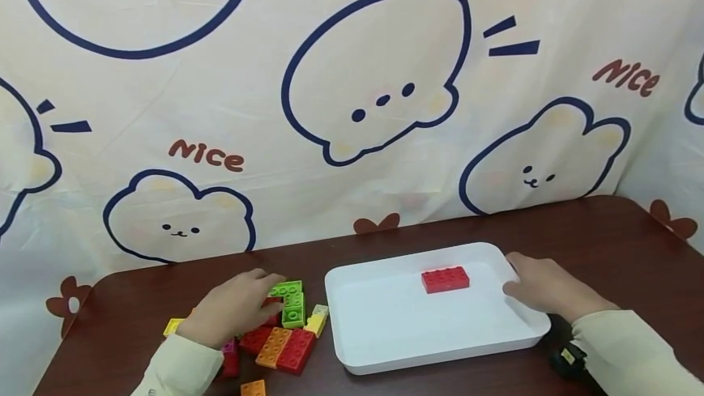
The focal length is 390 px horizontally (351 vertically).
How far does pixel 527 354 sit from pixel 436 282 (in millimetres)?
155

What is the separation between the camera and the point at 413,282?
59.5cm

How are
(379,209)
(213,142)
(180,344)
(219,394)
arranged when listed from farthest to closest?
(379,209) > (213,142) > (219,394) > (180,344)

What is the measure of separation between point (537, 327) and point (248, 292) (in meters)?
0.38

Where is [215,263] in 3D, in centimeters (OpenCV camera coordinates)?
(-26.0, 13.8, 71.1)

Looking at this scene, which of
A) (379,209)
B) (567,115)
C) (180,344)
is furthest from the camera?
(379,209)

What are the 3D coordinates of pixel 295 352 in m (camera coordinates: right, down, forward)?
(-0.074, 0.230, 0.494)

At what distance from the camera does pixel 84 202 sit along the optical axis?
593mm

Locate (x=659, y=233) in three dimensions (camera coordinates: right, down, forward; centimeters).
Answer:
(47.9, 6.3, 64.4)

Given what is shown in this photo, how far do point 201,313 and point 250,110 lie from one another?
296mm

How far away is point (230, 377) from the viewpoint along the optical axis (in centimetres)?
49.0

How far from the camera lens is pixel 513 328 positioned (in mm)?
508

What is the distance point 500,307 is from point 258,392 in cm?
35.0

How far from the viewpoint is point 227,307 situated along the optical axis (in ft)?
1.42

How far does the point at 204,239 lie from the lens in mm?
670

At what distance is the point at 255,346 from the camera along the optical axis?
51.8 cm

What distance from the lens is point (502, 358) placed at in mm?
494

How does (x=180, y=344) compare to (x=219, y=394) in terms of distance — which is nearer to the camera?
(x=180, y=344)

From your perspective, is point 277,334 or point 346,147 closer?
point 277,334

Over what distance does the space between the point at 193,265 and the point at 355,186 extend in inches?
13.76

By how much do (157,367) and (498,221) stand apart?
1.932ft

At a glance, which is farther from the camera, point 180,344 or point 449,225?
point 449,225

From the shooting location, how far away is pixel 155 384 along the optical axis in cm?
35.6
